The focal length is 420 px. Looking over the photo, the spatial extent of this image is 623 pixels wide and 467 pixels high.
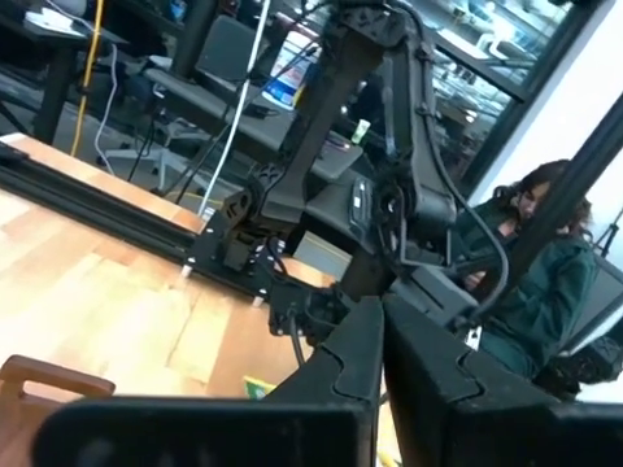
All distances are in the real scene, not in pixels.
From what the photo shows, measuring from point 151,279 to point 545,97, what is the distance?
10.710 ft

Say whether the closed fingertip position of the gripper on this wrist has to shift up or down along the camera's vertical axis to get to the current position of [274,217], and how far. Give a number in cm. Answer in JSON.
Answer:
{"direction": "up", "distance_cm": 4.1}

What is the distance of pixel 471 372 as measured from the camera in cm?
6.2

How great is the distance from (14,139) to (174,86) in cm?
34.8

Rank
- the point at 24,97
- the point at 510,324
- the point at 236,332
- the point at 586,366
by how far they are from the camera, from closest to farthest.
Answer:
the point at 236,332 < the point at 586,366 < the point at 510,324 < the point at 24,97

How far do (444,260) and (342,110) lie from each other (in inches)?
9.20

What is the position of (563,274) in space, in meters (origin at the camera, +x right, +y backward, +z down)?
(0.828, -1.325, 0.134)

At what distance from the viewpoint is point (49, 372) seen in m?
0.285

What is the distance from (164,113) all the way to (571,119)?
9.506 ft

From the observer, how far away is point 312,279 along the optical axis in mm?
752

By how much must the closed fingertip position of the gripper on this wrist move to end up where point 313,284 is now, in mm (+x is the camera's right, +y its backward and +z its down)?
(-12, -588, 65)

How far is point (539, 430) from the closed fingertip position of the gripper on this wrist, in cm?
7.5

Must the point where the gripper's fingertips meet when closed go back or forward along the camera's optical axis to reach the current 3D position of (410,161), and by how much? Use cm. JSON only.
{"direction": "forward", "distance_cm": 27.0}

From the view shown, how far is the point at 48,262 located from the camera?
19.17 inches

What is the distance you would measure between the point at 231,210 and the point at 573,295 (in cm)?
119.9

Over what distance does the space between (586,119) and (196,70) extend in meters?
2.846

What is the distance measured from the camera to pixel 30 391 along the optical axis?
29.6 centimetres

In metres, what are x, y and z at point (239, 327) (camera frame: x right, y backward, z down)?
(-0.093, -0.550, 0.122)

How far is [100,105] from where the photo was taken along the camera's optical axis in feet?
8.448

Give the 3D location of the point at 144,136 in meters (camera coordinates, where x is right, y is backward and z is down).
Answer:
(-1.125, -2.905, -0.655)

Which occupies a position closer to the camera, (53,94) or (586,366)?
(586,366)

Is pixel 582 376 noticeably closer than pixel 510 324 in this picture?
Yes

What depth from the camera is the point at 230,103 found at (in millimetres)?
969

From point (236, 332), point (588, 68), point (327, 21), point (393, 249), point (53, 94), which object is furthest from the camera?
point (588, 68)

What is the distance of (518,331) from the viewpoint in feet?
4.397

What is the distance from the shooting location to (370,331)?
80mm

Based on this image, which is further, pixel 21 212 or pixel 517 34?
pixel 517 34
